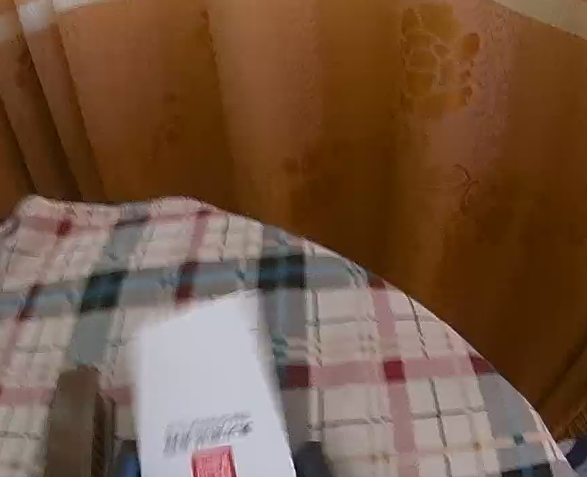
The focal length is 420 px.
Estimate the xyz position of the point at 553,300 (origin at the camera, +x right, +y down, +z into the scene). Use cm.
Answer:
(23.4, 3.8, 32.2)

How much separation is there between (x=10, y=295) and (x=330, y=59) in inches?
11.08

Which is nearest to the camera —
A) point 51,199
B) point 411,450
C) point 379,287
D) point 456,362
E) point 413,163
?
point 411,450

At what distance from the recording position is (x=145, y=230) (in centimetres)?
21.0

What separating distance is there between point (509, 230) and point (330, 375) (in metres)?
0.285

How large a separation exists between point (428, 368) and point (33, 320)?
0.171 metres

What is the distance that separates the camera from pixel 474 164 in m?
0.282

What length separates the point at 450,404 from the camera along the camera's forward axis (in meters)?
0.125

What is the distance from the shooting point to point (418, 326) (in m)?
0.153

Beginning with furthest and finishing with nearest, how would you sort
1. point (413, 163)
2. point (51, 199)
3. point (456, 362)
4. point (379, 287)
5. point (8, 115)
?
point (51, 199)
point (8, 115)
point (413, 163)
point (379, 287)
point (456, 362)

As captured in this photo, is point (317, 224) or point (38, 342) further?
point (317, 224)

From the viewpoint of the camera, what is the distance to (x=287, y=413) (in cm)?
12.6

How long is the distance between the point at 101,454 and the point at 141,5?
36.7 cm

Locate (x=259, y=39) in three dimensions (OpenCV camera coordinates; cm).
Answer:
(-1.8, -14.8, 28.5)

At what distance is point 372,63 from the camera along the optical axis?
31.1cm

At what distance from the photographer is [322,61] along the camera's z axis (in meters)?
0.317

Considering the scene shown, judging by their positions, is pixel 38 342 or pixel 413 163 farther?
pixel 413 163

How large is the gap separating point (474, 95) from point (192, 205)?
0.191 m

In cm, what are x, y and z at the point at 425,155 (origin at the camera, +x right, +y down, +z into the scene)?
(9.2, -6.0, 27.9)

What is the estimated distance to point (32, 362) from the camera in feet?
0.481

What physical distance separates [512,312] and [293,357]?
32.2cm

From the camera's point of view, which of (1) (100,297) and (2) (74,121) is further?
(2) (74,121)

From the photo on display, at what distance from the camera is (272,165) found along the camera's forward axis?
1.121 feet
